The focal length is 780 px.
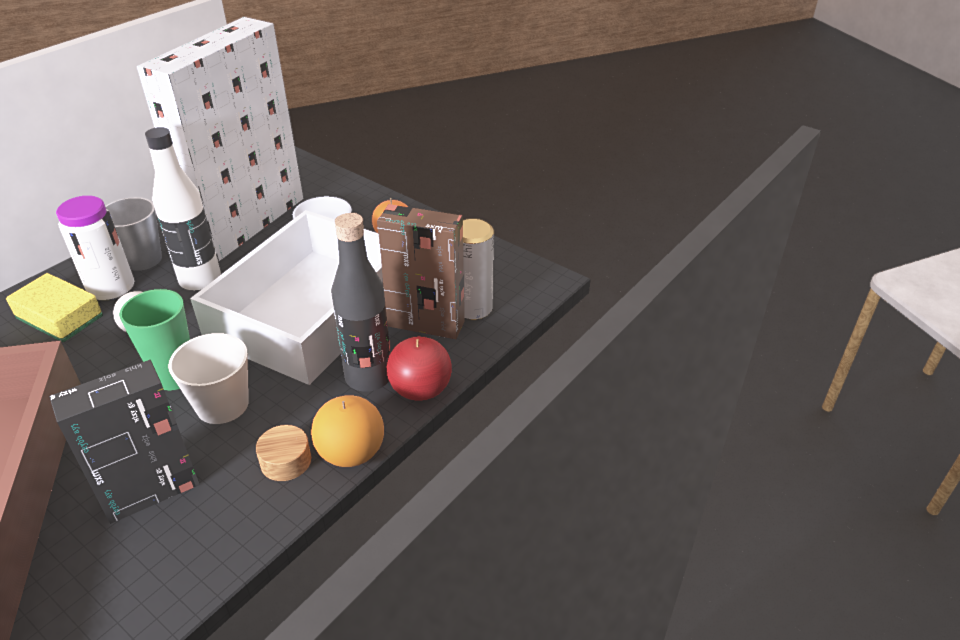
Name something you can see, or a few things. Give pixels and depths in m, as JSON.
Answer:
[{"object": "box", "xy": [125, 440], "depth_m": 0.771}, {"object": "cup", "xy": [137, 234], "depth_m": 1.110}]

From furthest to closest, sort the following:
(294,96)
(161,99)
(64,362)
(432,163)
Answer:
(294,96), (432,163), (161,99), (64,362)

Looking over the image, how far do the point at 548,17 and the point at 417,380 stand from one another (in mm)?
3430

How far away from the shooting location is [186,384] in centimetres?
86.8

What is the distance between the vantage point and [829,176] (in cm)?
321.1

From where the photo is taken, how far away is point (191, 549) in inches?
31.41

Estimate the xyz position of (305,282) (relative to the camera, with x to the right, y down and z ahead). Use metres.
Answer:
(-0.251, -0.054, 1.128)

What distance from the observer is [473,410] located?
2.228 m

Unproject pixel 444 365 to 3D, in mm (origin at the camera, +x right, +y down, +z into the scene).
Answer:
(-42, 54, 924)

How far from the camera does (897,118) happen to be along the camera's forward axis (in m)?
3.605

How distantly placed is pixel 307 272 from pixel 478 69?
305.3 centimetres

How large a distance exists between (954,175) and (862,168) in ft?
1.183

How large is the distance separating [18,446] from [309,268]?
0.463 metres

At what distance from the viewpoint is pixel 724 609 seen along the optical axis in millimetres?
1767

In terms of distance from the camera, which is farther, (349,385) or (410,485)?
(410,485)

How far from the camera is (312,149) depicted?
3386 millimetres

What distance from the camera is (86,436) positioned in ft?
2.439
